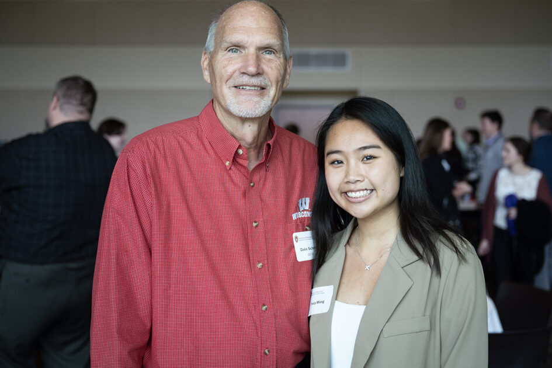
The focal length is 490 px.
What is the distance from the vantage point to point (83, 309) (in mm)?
2730

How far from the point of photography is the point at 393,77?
8.67m

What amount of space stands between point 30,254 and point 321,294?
5.48ft

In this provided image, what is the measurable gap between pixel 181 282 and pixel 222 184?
0.35 m

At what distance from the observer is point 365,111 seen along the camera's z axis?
163 cm

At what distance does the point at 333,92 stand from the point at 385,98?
0.94 metres

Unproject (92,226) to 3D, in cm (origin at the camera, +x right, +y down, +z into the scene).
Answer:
(-102, 24, 272)

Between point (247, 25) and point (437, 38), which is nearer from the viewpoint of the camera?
point (247, 25)

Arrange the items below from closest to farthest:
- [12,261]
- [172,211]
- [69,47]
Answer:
[172,211] → [12,261] → [69,47]

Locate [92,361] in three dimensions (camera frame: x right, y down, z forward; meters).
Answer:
(-0.55, 0.54, 1.48)

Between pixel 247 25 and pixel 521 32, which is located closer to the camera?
pixel 247 25

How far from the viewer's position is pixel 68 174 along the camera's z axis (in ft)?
8.68

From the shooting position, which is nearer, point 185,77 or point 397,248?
point 397,248

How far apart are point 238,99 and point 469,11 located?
8.26 m

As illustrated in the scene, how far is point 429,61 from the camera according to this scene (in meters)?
8.64

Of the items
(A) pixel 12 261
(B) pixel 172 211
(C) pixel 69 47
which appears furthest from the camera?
(C) pixel 69 47

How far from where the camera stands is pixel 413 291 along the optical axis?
1478mm

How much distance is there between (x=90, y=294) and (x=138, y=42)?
22.3 ft

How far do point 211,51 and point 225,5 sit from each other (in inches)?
7.6

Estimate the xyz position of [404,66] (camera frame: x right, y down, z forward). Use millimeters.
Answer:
(2267, -2066, 8656)

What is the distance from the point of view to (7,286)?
253cm

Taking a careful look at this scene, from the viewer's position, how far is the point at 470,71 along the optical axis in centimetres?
864

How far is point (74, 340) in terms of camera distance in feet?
9.09
